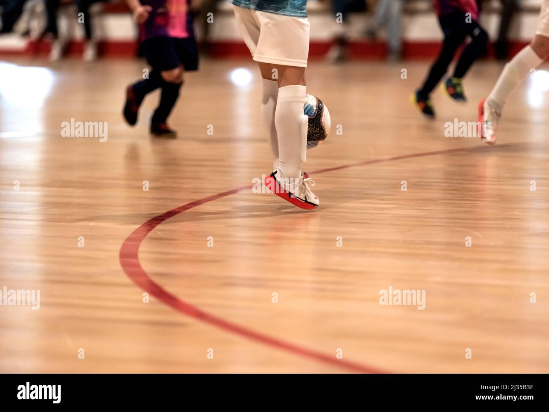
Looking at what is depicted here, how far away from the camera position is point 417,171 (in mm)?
4542

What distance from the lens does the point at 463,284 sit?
2.56m

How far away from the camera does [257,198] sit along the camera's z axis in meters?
3.89

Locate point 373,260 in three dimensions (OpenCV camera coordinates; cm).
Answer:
(32, 18, 284)

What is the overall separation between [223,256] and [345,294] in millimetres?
563

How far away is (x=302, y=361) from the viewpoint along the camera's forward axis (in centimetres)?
199

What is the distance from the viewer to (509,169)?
4.53m

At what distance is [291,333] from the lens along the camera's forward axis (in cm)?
217

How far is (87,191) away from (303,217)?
3.68 feet

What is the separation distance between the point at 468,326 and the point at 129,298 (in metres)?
0.93

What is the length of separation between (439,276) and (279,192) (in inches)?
41.3

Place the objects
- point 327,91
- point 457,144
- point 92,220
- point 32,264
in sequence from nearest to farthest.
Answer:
point 32,264
point 92,220
point 457,144
point 327,91

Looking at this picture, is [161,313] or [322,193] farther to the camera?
[322,193]

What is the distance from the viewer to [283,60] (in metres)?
3.40

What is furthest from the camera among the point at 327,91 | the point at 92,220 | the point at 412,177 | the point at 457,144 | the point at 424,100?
the point at 327,91

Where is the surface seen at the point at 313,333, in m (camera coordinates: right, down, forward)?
(0.10, 0.32, 2.17)

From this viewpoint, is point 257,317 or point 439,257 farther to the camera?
point 439,257

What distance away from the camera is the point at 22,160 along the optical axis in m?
4.82

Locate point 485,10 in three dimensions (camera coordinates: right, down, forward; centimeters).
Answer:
(320, -297, 1318)

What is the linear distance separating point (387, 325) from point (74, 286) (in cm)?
94

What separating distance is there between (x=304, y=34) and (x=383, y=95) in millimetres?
5291

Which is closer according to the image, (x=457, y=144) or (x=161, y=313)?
(x=161, y=313)

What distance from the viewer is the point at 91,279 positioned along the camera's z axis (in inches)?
103
